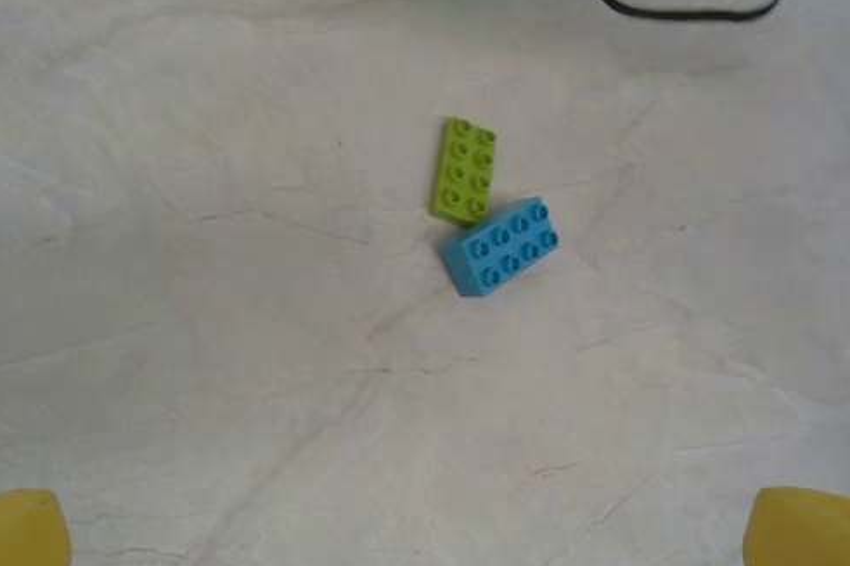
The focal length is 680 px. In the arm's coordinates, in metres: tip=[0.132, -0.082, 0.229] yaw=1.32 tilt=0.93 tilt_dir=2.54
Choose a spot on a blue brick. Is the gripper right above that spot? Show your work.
Blue brick: at (489, 257)
Going straight down, the gripper lands at: (179, 547)
Error right in the image ≈ 0.137 m
Error up in the image ≈ 0.141 m
Image right, in the arm's axes = (cos(yaw), sin(yaw)) = (cos(1.32), sin(1.32)) = (0.248, 0.969)
Image up, in the arm's axes = (-sin(yaw), cos(yaw)) = (-0.969, 0.248)
Move = error right · image right + error up · image up = 0.137 · (0.248, 0.969) + 0.141 · (-0.969, 0.248) = (-0.103, 0.168) m
Target = tip + move = (0.132, -0.082) + (-0.103, 0.168) = (0.029, 0.086) m
Distance to move = √((-0.103)² + 0.168²) = 0.197 m
Lined up (within 0.02 m)? 0.197 ≥ 0.02, so no
